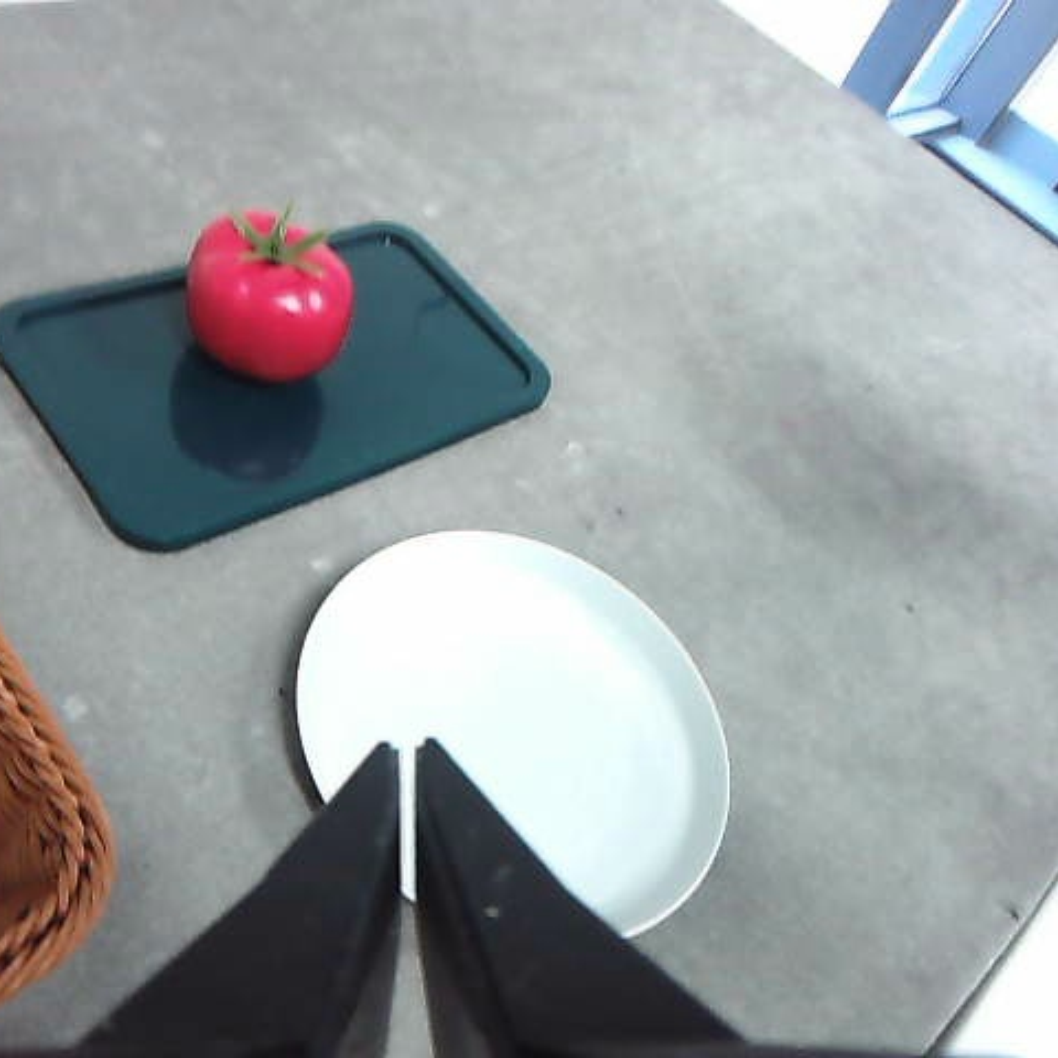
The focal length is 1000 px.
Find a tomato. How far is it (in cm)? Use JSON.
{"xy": [267, 285], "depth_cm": 48.4}
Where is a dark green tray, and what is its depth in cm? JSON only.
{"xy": [184, 450], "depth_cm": 48.1}
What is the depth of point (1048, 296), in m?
0.837
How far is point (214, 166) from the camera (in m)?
0.650
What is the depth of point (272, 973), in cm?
7.5
